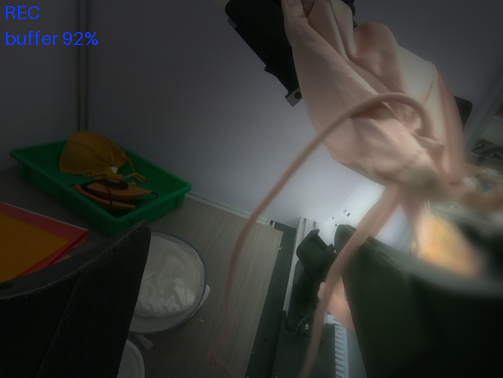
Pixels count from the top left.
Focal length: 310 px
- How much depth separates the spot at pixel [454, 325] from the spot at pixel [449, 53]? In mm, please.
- About 594 mm.
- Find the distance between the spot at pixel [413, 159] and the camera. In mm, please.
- About 97 mm.
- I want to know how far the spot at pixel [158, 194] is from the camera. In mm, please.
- About 818 mm.
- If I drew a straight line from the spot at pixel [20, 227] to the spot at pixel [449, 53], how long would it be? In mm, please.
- About 939 mm.
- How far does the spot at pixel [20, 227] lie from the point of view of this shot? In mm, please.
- About 572 mm.
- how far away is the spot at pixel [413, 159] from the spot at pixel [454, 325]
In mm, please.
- About 51 mm.
